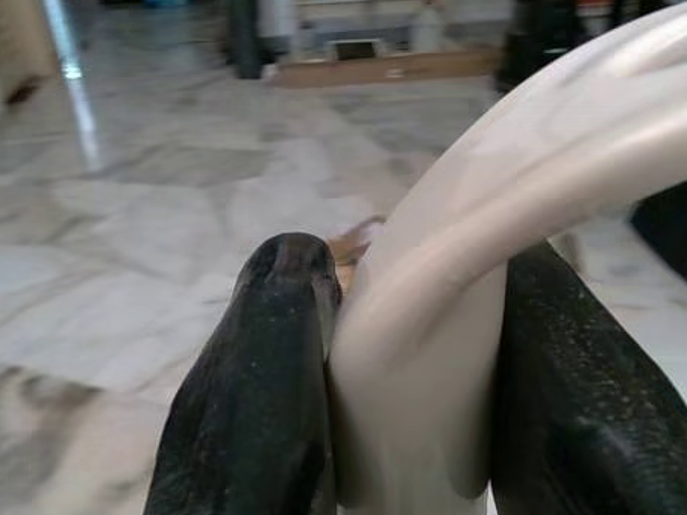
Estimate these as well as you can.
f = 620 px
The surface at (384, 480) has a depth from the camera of 71 mm.
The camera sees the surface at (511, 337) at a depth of 66 mm.
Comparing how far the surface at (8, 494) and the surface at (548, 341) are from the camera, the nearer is the surface at (548, 341).
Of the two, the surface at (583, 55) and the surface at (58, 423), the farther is the surface at (58, 423).
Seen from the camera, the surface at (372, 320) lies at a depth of 61 mm.
